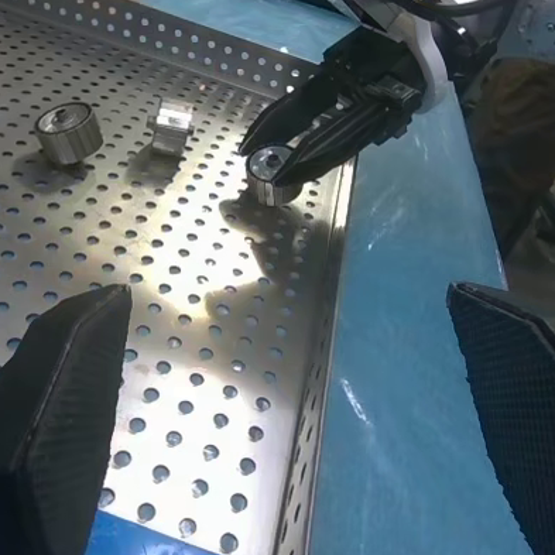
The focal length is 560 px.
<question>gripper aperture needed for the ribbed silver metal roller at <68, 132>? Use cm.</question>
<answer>~3.2 cm</answer>
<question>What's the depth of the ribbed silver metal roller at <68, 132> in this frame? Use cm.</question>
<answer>~29.8 cm</answer>
